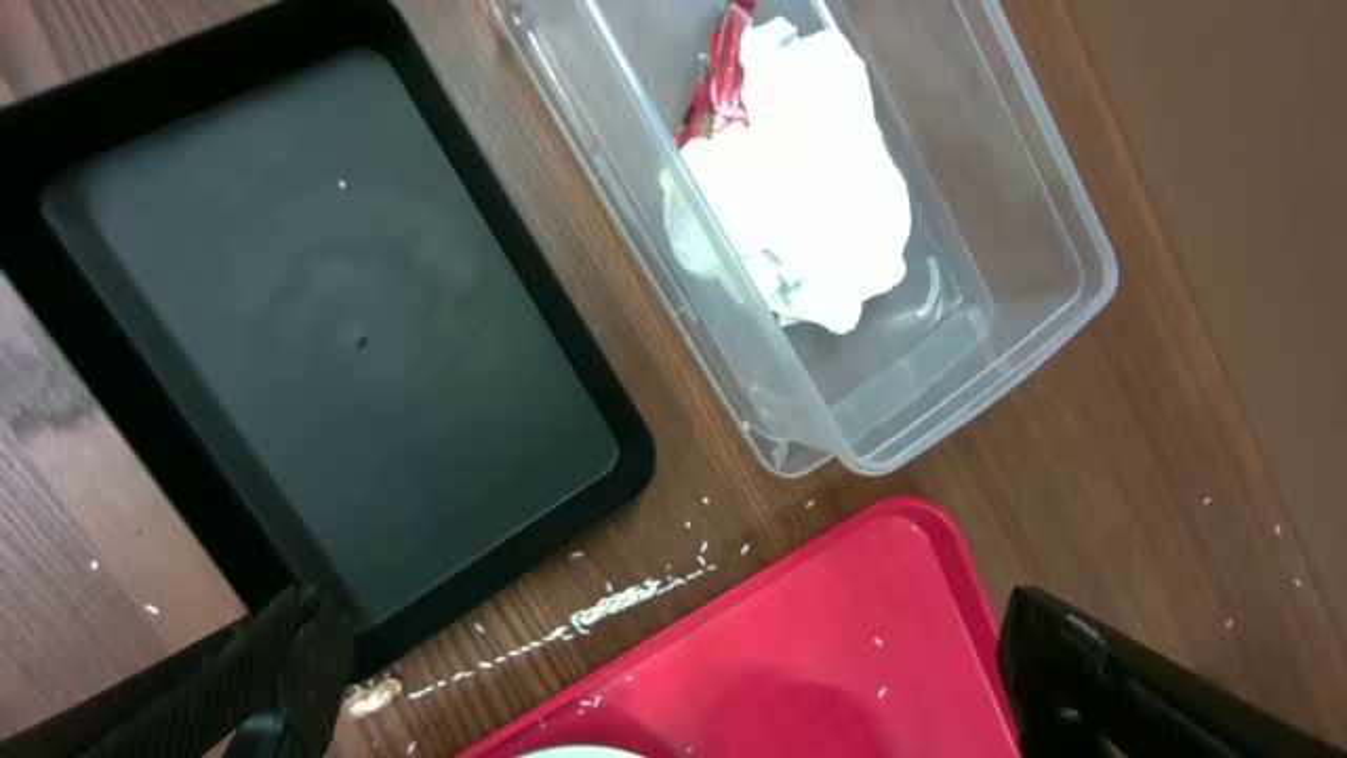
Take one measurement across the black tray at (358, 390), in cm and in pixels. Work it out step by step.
Actual size ≈ 27.7 cm
Edge pixels: (150, 55), (475, 602)
Apparent size = √((475 − 150)² + (602 − 55)²) = 636 px
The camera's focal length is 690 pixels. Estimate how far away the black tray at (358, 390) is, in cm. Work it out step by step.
Distance = focal length × actual size ÷ apparent size = 690 × 27.7 ÷ 636 = 30.1 cm
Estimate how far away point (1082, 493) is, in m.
0.468
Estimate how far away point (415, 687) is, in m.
0.339
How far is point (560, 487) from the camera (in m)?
0.359
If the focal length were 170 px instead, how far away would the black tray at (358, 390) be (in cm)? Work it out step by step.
Distance = focal length × actual size ÷ apparent size = 170 × 27.7 ÷ 636 = 7.4 cm
